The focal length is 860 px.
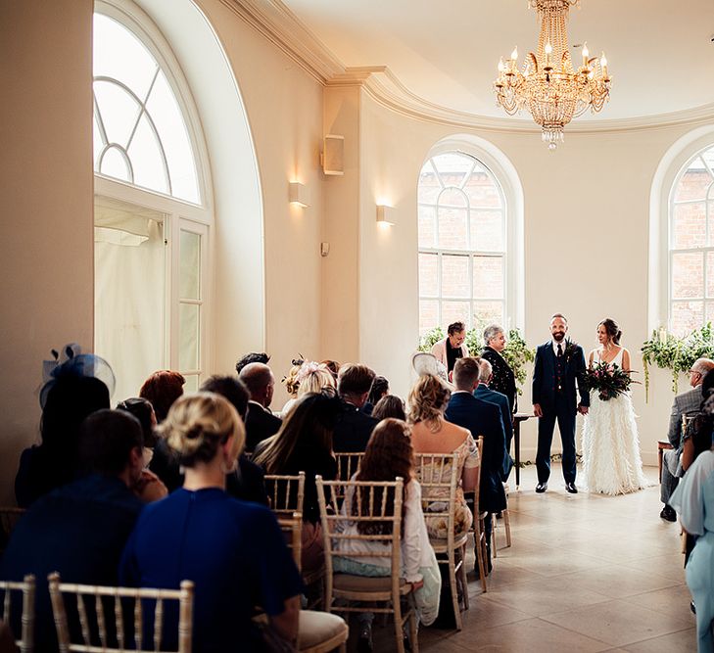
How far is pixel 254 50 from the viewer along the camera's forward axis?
6531 millimetres

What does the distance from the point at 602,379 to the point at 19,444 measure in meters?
5.77

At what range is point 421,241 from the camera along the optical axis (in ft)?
33.2

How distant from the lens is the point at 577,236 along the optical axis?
33.8 ft

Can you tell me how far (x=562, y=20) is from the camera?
6387 mm

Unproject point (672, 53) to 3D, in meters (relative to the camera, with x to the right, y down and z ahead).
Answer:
(2.82, -2.45, 7.69)

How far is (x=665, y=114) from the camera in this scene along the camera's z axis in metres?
9.91

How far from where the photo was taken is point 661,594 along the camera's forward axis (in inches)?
193

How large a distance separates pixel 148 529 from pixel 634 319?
8.81m

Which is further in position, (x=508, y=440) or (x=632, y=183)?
(x=632, y=183)

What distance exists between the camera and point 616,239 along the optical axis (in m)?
10.2

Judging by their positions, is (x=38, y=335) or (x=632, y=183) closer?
(x=38, y=335)

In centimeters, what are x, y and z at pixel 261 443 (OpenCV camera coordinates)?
(-43, 52, 384)

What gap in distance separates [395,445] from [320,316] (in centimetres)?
452

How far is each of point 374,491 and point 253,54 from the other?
409 centimetres

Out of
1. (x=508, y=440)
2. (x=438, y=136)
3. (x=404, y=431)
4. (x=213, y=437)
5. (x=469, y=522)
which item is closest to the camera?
(x=213, y=437)

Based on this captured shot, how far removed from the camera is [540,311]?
10.3 meters

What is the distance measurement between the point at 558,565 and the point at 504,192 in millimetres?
5933

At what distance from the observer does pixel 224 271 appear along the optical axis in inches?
266

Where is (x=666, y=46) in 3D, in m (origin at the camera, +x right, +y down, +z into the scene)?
(2.70, -2.45, 7.50)

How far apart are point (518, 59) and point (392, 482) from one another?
18.4ft

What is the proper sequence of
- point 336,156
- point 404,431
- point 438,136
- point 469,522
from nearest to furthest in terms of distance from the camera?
point 404,431 → point 469,522 → point 336,156 → point 438,136

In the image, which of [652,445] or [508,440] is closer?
[508,440]
